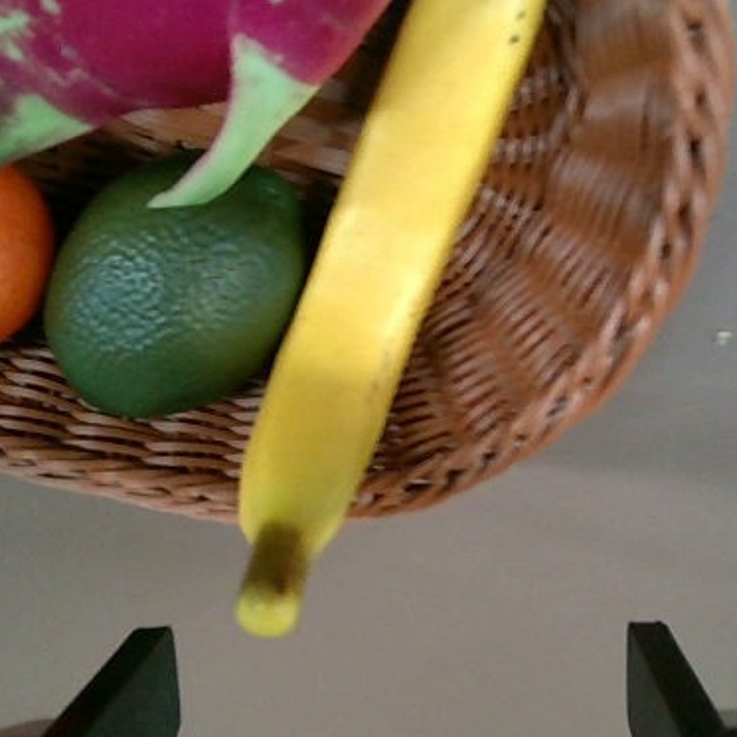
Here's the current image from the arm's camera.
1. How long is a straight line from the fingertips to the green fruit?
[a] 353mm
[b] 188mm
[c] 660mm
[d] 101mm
[d]
